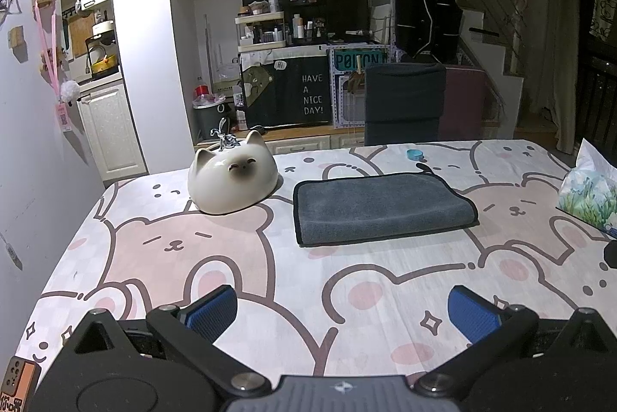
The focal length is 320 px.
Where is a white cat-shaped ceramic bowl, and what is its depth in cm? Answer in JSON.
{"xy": [234, 179], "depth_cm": 53.8}
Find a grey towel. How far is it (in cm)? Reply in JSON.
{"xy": [381, 207], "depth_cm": 54.4}
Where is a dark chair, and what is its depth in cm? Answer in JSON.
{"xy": [403, 101], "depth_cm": 133.1}
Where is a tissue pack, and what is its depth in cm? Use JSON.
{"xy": [601, 198], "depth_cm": 46.4}
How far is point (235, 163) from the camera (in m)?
0.54
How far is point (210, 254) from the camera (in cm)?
47.1
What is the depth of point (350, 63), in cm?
200.7
